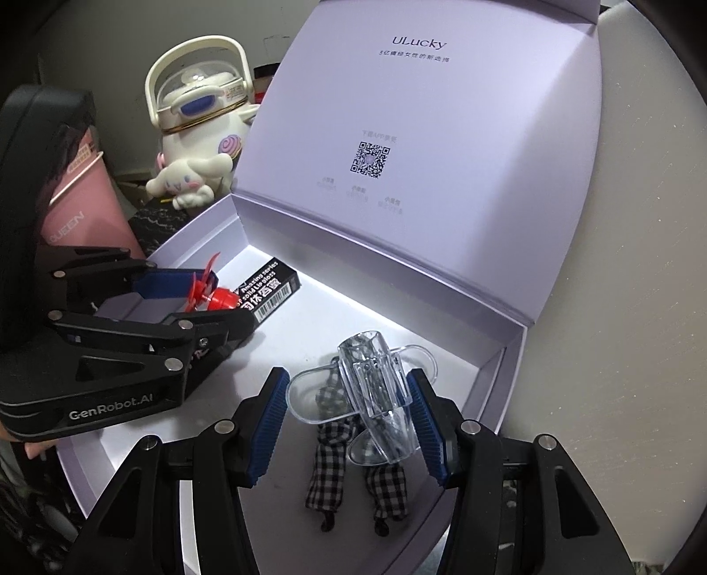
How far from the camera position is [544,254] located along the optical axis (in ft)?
0.334

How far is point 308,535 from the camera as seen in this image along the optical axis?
105 millimetres

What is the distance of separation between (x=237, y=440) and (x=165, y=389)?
1.28 inches

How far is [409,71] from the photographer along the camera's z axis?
0.367ft

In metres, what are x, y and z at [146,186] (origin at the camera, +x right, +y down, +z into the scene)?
(-0.180, -0.103, 0.179)

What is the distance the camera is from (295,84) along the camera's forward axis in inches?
5.78

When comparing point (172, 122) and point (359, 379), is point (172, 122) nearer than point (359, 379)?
No

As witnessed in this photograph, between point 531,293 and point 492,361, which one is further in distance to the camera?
point 492,361

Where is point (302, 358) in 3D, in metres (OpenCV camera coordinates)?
(-0.029, 0.036, 0.166)

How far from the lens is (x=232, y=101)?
0.157 metres

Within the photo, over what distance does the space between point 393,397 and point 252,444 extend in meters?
0.067

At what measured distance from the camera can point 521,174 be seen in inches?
3.92

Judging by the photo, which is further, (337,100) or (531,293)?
(337,100)

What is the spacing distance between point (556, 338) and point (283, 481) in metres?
0.159

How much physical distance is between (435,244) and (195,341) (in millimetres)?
122

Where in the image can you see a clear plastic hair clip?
(375, 398)

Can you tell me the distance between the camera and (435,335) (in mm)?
161

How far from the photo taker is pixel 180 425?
13.9 centimetres
